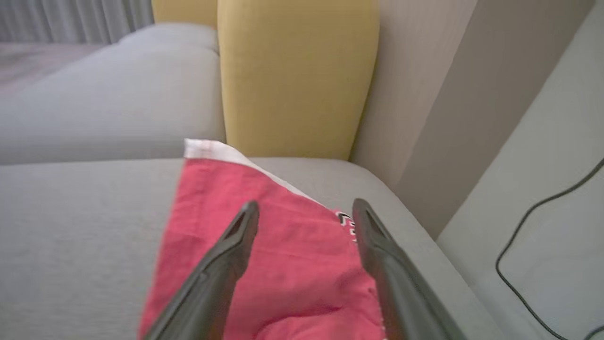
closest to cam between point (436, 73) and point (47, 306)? point (47, 306)
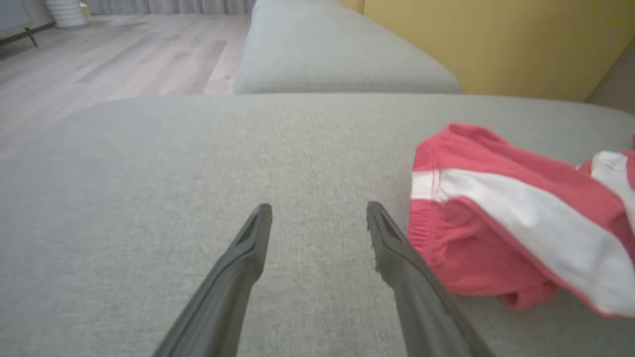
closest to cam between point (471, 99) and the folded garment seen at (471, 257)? the folded garment seen at (471, 257)
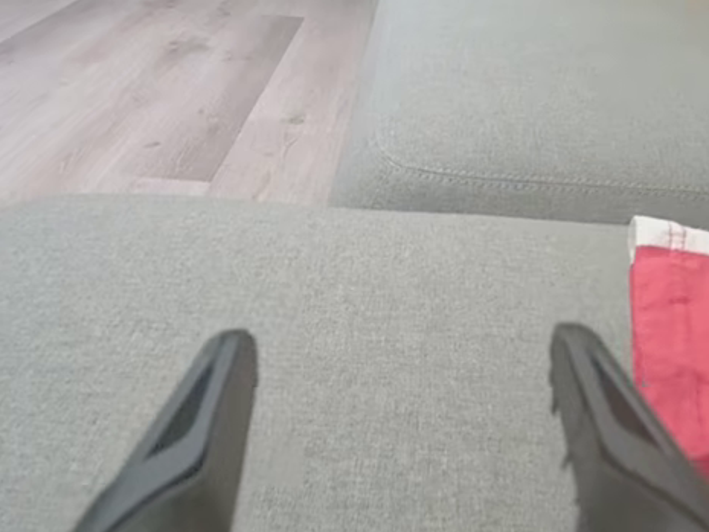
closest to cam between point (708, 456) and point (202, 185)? point (708, 456)
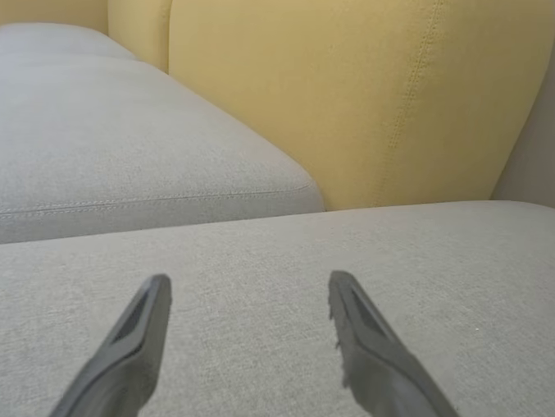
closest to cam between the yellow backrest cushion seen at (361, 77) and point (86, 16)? the yellow backrest cushion seen at (361, 77)
